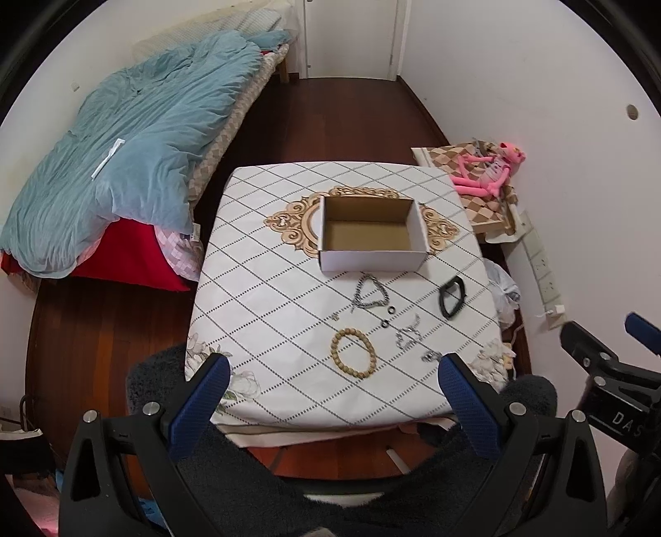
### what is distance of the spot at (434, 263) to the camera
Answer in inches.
18.1 in

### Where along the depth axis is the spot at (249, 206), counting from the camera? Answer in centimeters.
52.0 cm

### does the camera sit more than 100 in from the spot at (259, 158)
Nope

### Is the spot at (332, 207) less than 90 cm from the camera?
Yep

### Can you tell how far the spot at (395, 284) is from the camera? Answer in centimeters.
44.0 cm

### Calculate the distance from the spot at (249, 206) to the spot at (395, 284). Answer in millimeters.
349 mm

